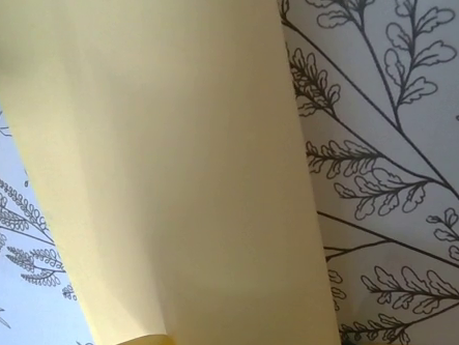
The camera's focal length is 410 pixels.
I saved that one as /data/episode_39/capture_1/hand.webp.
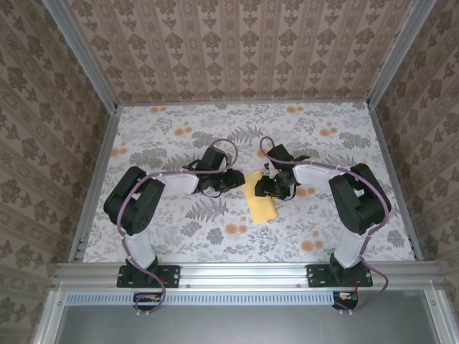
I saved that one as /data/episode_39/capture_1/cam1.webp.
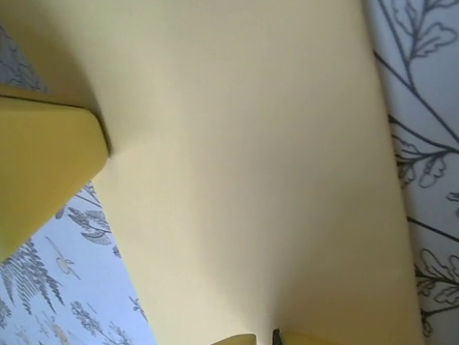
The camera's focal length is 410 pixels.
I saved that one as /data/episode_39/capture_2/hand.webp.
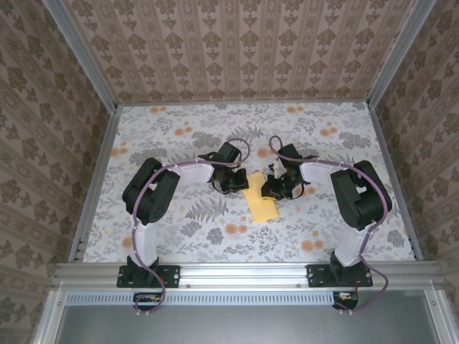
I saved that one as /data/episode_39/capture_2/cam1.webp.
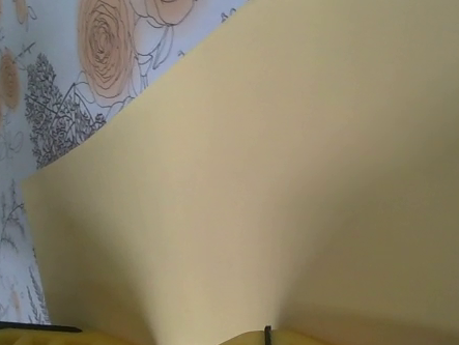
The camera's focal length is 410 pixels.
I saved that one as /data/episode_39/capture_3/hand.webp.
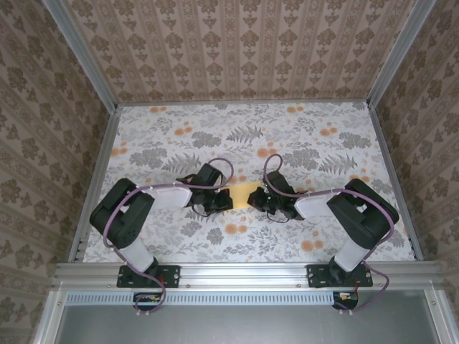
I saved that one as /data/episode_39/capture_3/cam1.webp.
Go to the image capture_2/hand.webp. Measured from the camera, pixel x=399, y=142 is 2.4 inches away.
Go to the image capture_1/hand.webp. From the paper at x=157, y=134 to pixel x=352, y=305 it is 2.1 inches.
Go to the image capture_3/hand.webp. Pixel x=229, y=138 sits 3.8 inches from the camera.
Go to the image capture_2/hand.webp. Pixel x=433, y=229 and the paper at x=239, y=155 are 1.5 inches apart.
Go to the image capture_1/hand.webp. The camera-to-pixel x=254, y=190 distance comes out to 3.0 inches.
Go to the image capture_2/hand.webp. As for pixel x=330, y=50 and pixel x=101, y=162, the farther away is pixel x=101, y=162.
